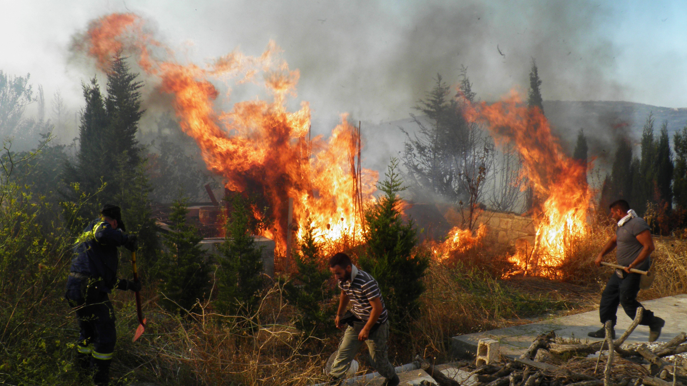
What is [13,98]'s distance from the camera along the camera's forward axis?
23969 mm

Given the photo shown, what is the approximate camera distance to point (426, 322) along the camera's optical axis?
570 cm

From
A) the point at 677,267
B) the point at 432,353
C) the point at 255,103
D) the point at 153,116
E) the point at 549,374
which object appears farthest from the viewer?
the point at 153,116

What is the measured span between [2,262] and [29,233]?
13.3 inches

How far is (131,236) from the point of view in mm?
4180

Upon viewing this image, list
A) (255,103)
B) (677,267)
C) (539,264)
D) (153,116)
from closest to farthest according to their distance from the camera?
(677,267)
(539,264)
(255,103)
(153,116)

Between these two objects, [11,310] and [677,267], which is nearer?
[11,310]

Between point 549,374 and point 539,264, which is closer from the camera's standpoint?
point 549,374

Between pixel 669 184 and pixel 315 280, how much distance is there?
42.9 feet

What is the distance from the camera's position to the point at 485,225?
39.4 ft

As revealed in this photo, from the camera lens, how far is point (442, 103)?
61.6 feet

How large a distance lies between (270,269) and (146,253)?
239cm

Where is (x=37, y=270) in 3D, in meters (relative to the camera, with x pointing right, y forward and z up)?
(-3.31, 4.46, -0.84)

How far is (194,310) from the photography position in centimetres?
603

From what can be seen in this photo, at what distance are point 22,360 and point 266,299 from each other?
345cm

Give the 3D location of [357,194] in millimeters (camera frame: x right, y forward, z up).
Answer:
(375, 10727, -38)

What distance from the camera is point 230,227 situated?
611cm

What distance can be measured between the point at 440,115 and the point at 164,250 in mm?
13760

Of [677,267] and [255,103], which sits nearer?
[677,267]

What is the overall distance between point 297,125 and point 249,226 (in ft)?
11.1

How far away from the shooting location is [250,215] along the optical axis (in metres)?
11.2

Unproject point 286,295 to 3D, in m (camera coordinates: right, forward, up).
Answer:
(-0.78, 5.66, -1.41)

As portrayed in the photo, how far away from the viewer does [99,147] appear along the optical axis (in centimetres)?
1165
